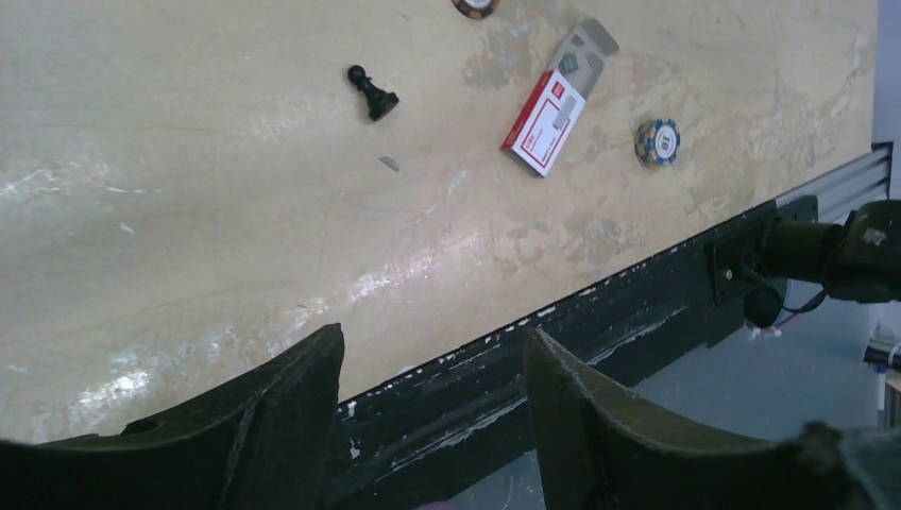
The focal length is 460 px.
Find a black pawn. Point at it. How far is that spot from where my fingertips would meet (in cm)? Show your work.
Where the fingertips would meet: at (433, 334), depth ≈ 14.8 cm
Black pawn: at (383, 100), depth ≈ 26.7 cm
Forward = object depth - fingertip depth = 26.7 - 14.8 = 11.9 cm
Right of the fingertips ≈ -3.6 cm
Down from the fingertips ≈ -11.7 cm
Total distance = sqrt(forward^2 + right^2 + down^2) = sqrt(11.9^2 + (-3.6)^2 + (-11.7)^2) = 17.1 cm
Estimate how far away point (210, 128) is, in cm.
24.1
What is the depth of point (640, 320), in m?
0.426
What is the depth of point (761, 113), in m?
0.473
